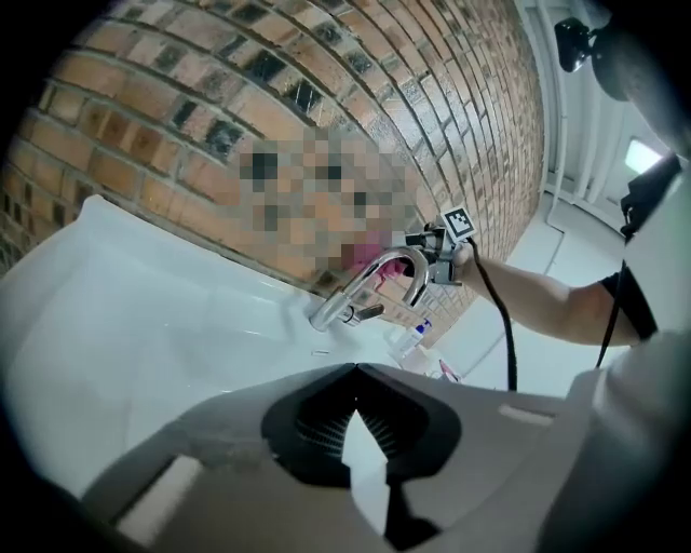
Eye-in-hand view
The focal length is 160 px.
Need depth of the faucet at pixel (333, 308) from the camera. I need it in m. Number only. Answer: 0.344
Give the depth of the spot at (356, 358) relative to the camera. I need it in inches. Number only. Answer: 15.9
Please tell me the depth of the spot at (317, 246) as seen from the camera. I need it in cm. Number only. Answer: 32.7
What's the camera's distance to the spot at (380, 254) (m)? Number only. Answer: 0.309
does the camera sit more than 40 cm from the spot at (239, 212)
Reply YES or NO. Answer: NO
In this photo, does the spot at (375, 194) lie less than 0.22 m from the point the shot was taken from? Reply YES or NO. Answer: NO
